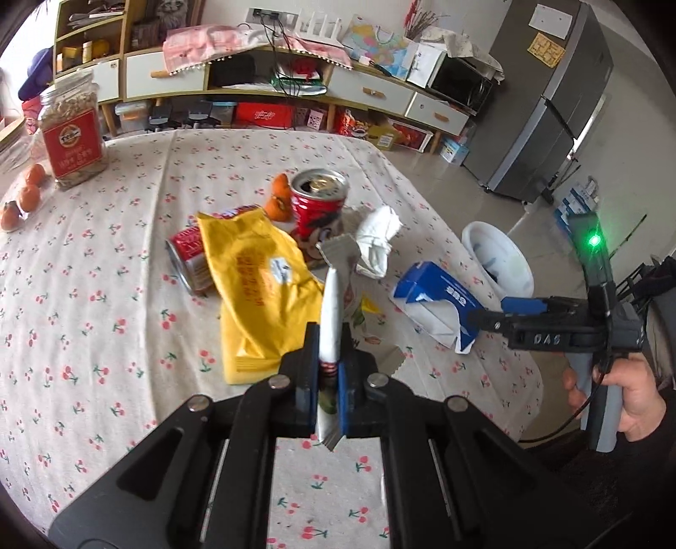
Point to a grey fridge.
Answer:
(549, 106)

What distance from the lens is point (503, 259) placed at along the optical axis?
0.472 m

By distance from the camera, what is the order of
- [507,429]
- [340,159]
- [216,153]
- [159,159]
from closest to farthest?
[507,429] → [159,159] → [216,153] → [340,159]

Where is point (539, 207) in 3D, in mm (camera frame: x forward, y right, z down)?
(1945, 2159, -600)

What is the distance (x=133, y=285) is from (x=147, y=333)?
0.161 ft

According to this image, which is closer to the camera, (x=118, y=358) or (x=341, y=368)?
(x=341, y=368)

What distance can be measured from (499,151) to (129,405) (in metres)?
1.894

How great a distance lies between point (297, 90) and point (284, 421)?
3.879 feet

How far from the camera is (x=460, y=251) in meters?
0.350

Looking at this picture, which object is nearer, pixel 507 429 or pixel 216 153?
pixel 507 429

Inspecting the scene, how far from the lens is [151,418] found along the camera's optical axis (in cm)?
12.4

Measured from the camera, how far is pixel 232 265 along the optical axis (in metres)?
0.160

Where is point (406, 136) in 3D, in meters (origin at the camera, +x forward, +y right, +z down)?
(1.370, 0.475, -0.775)

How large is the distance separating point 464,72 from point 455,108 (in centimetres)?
25.9

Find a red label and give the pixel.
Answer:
(74, 131)

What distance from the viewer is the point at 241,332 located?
14.7cm

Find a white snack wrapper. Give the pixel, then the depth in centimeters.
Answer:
(332,313), 8.8 centimeters

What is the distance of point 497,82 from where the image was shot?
99.3 cm

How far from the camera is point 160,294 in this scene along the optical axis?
7.20 inches

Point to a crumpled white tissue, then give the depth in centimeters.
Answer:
(378, 239), 22.3 centimeters

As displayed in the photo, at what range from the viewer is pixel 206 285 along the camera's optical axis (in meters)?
0.185

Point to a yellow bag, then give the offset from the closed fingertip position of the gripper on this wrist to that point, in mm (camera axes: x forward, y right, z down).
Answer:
(258, 287), offset (35, -45, -21)
